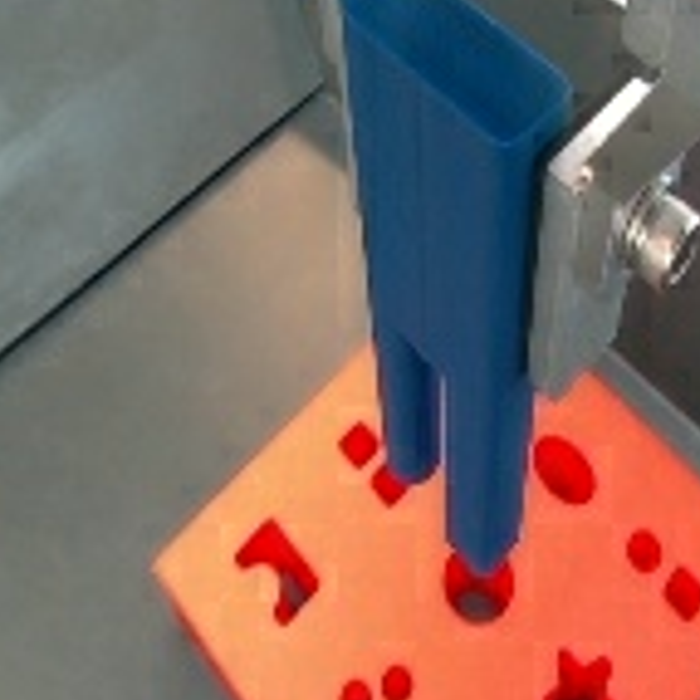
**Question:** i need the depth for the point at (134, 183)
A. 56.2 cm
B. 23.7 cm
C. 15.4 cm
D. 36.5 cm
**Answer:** A

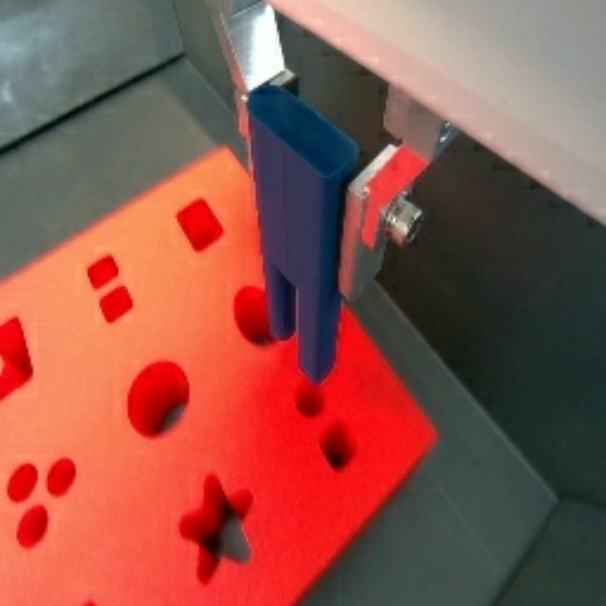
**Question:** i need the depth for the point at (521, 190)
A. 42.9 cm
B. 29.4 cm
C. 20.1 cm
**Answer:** C

